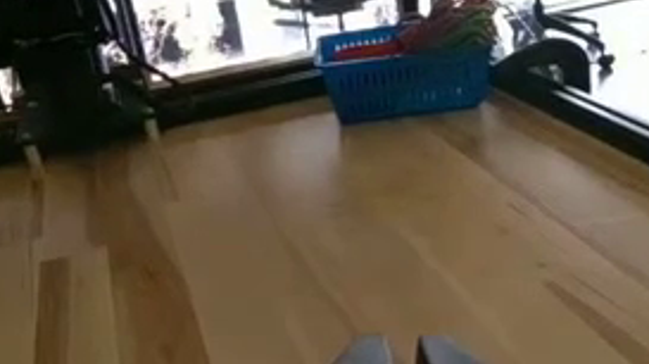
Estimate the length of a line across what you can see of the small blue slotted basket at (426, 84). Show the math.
Real size ≈ 14.2 cm
Edge pixels: (326, 80), (489, 59)
Apparent size = sqrt((489 - 326)^2 + (80 - 59)^2) = 164 px
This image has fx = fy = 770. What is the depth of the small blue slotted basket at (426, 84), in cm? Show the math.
Distance from the camera = focal length * real size / apparent size = 770 * 14.2 / 164 = 66.7 cm
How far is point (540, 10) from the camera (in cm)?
367.9
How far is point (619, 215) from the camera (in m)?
0.48
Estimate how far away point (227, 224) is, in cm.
53.3
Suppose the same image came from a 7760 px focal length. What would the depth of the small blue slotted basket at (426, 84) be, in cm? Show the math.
Distance from the camera = focal length * real size / apparent size = 7760 * 14.2 / 164 = 671.9 cm
